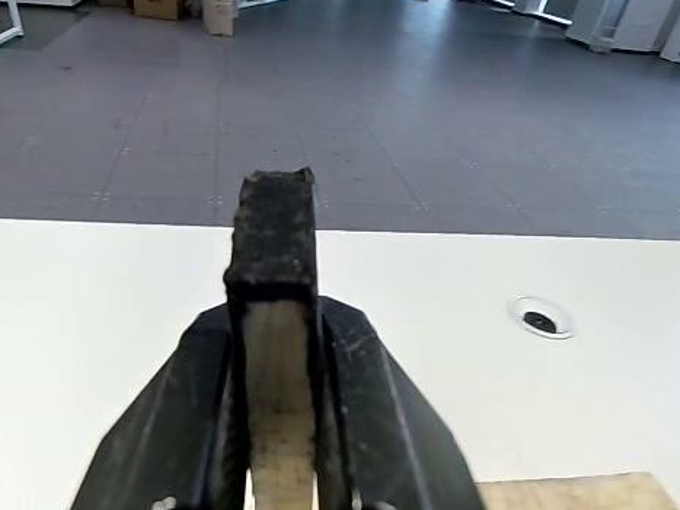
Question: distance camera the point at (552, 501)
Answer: 25.8 cm from the camera.

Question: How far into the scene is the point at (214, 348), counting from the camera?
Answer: Depth: 6.7 cm.

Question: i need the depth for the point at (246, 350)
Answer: Estimated at 6.7 cm.

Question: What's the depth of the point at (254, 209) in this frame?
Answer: Roughly 8.2 cm.

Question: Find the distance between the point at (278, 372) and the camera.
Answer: About 6.8 cm from the camera.

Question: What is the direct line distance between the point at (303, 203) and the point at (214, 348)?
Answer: Close to 3.3 cm.

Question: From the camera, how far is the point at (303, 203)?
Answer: 8.4 cm.

